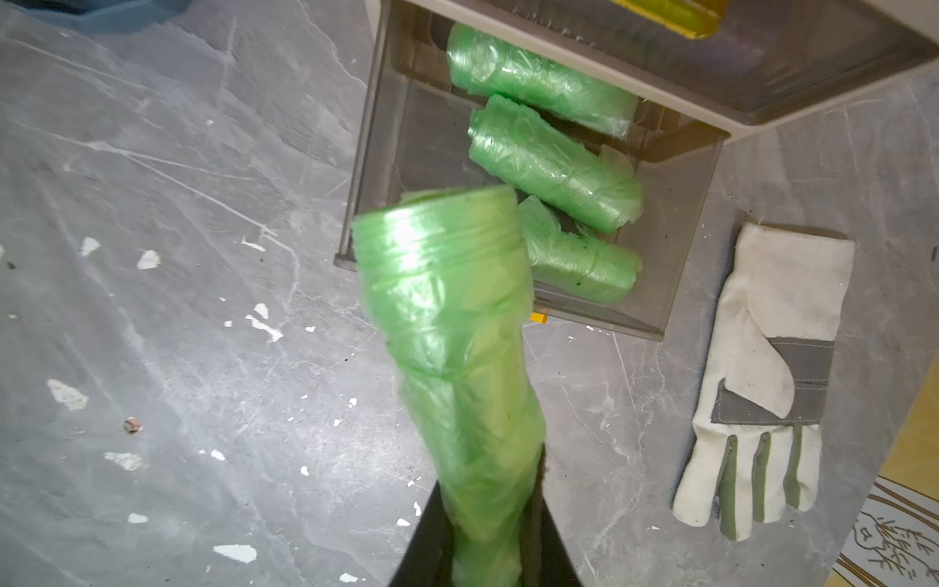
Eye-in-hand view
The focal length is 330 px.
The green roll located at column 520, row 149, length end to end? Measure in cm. 11.8 cm
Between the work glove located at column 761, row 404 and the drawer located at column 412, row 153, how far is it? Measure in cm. 35.5 cm
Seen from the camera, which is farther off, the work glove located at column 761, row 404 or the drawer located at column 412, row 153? the work glove
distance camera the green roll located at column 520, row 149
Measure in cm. 19.2 cm
